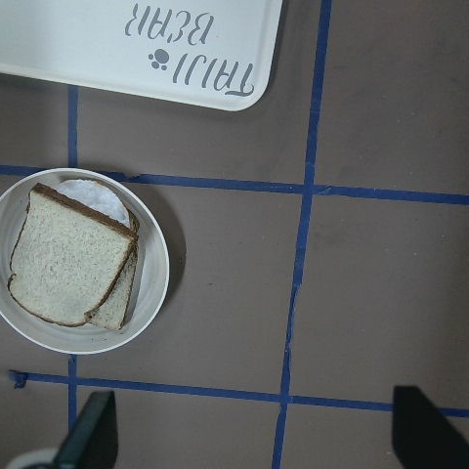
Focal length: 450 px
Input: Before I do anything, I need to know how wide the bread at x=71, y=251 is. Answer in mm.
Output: About 105 mm across.
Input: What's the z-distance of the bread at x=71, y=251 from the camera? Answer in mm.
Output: Estimated at 449 mm.
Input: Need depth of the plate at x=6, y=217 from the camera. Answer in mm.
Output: About 474 mm.
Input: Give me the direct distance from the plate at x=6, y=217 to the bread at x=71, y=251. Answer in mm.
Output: 87 mm
